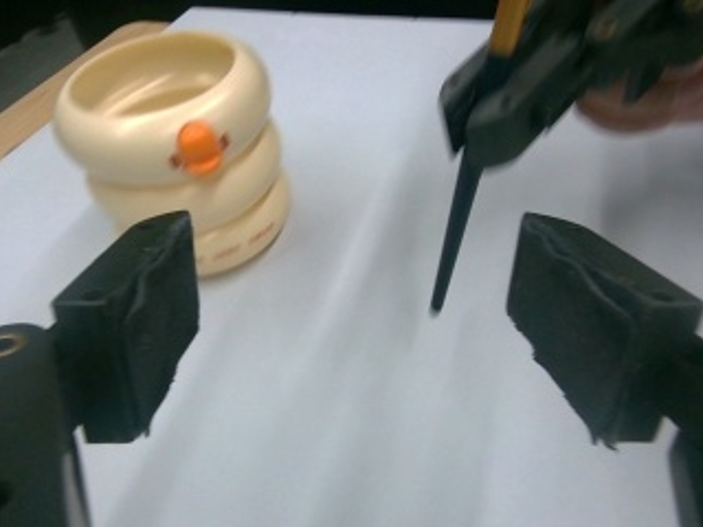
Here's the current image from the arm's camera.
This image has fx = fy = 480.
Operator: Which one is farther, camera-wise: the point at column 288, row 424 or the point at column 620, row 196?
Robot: That's the point at column 620, row 196.
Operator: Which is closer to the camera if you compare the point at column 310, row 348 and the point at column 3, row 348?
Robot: the point at column 3, row 348
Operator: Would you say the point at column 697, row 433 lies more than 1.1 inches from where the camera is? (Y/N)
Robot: Y
